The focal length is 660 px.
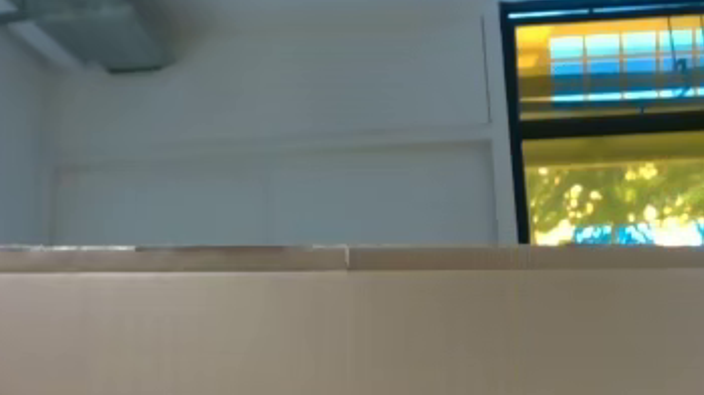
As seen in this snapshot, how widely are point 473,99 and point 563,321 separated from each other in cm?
183.0

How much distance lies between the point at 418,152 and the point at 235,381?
1.802 metres

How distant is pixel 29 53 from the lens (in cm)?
275.2

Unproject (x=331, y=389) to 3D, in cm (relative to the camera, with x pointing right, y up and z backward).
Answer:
(-2.4, -24.3, -81.9)

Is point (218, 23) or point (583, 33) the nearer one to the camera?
point (583, 33)

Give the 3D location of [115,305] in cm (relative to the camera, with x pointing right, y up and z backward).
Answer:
(-30.1, -14.0, -86.5)

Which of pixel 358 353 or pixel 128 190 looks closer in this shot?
pixel 358 353

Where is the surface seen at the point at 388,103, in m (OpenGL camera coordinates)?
(0.148, 0.367, -2.603)

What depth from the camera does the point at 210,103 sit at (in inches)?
107.28

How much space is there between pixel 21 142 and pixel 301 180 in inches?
43.02

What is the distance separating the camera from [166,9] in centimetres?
276.7

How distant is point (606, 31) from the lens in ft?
8.599

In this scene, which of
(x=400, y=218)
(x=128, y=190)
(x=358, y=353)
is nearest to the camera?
(x=358, y=353)

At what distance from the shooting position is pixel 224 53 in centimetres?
277.2

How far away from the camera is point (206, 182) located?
8.678 feet

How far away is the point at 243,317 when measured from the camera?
851 mm

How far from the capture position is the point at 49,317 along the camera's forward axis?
2.838ft

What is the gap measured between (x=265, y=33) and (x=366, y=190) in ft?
2.626

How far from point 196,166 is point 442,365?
79.42 inches

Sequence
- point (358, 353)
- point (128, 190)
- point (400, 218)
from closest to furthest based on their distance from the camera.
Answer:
point (358, 353)
point (400, 218)
point (128, 190)

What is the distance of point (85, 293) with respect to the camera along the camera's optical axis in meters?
0.871

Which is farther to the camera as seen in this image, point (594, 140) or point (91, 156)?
point (91, 156)

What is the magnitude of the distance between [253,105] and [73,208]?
0.822 metres
